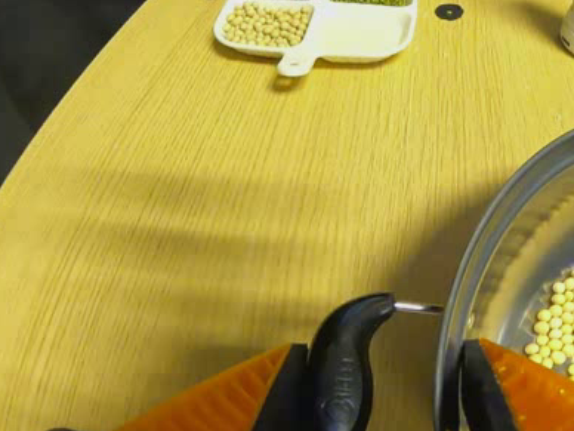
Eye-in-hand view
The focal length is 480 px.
For point column 169, row 270 and point column 554, row 197, how much farther from the camera is the first?
about 58 millimeters
From where this photo was taken, how far away is point column 295, row 280?
about 229 millimeters
Given 700 millimeters, is point column 561, row 61 nearer the camera than that?
yep
From where the camera is, is point column 255, row 362 the more distant one compared to point column 407, row 421?
nope
Quick one: depth of point column 559, row 262?
about 201 millimeters
Taking depth into account, what's the distance between point column 561, row 61 and point column 295, row 280?
about 284 millimeters
